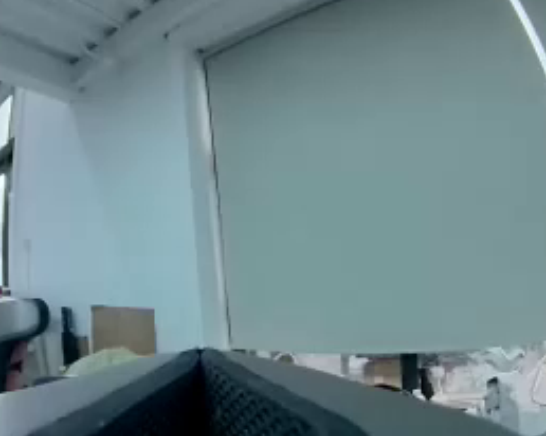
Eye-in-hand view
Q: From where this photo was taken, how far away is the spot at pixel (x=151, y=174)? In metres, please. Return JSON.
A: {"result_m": 1.7}
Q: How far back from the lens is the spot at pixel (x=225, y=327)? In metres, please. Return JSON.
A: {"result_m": 1.7}
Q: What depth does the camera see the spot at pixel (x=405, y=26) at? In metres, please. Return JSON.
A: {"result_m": 1.4}
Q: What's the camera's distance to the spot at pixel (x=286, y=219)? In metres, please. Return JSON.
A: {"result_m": 1.6}
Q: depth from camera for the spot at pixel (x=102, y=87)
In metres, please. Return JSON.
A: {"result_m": 2.0}
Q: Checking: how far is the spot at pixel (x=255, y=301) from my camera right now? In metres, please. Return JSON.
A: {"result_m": 1.6}
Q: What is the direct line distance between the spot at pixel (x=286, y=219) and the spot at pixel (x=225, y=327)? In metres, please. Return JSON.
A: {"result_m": 0.7}
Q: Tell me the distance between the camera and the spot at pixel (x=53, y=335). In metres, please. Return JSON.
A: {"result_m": 1.9}
